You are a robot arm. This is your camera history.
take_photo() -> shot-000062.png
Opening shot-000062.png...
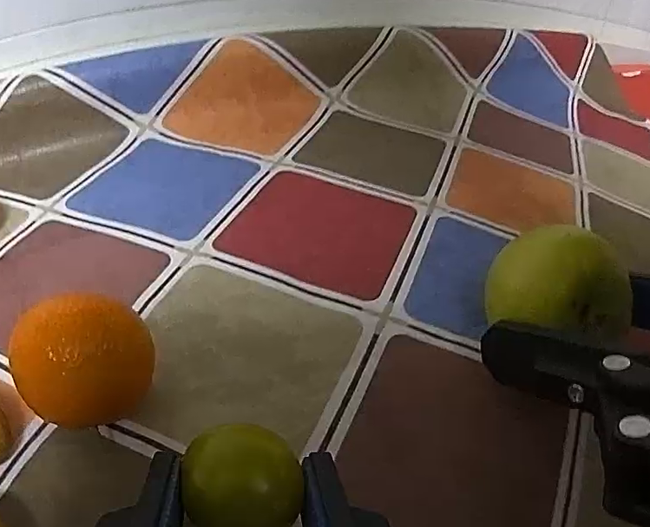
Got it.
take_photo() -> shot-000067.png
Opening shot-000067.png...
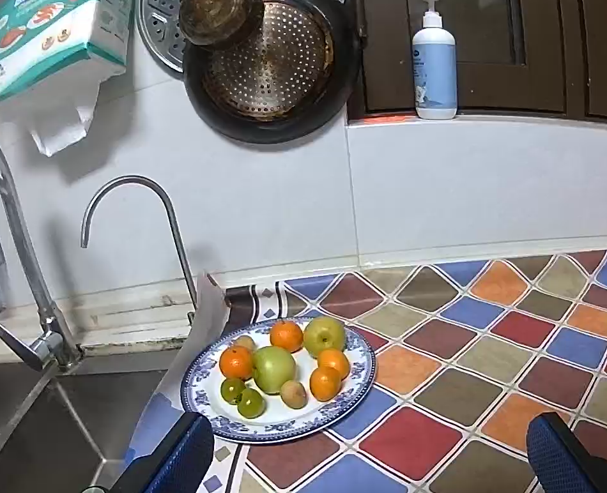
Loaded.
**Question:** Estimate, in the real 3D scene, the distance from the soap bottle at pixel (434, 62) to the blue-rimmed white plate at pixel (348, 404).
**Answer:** approximately 0.442 m

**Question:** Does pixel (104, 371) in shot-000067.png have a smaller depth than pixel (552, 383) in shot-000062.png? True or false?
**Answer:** false

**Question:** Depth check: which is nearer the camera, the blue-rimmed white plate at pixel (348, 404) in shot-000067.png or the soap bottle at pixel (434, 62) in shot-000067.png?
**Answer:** the blue-rimmed white plate

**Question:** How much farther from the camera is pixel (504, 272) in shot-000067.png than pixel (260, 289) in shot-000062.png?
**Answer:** 0.329 m

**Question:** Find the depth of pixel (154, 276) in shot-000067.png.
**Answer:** approximately 0.603 m

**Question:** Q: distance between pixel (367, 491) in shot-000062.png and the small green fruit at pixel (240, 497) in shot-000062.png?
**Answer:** approximately 0.048 m

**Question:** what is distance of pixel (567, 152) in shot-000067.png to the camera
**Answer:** approximately 0.487 m

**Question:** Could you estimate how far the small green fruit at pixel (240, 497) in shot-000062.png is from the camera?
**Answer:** approximately 0.099 m

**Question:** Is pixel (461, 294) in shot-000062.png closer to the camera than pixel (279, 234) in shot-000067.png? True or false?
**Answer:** true

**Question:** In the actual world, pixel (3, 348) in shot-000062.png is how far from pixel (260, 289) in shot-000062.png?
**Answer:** approximately 0.093 m

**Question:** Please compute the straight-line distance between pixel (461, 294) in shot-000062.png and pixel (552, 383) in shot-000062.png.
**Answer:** approximately 0.075 m

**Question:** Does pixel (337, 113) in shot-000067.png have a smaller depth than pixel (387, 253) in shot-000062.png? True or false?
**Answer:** false

